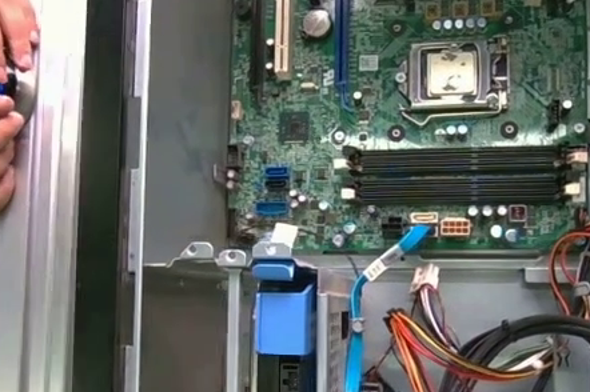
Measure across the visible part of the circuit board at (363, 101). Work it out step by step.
True size ≈ 24.6 cm
Edges: (232, 101), (586, 101)
Size in pixels = 586 - 232 = 354 px
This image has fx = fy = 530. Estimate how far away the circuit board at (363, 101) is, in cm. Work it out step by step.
Distance from the camera = focal length × true size / size in pixels = 530 × 24.6 / 354 = 36.8 cm
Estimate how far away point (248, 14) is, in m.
0.39
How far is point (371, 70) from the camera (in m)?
0.38
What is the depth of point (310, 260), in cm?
37.7
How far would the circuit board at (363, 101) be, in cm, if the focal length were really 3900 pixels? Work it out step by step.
Distance from the camera = focal length × true size / size in pixels = 3900 × 24.6 / 354 = 271.0 cm
